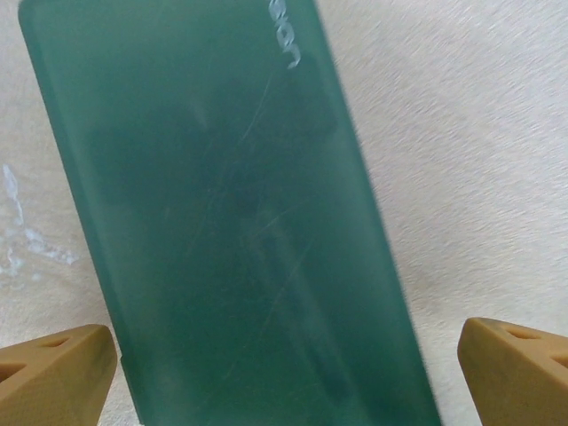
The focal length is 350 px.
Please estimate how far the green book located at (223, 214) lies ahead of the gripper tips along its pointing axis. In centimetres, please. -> Roughly 2.4 centimetres
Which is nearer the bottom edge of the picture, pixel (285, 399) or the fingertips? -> Pixel (285, 399)
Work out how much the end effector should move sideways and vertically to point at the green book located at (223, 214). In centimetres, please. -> Left by 2.0 centimetres, then up by 2.6 centimetres
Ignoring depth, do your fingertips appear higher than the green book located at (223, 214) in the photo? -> No
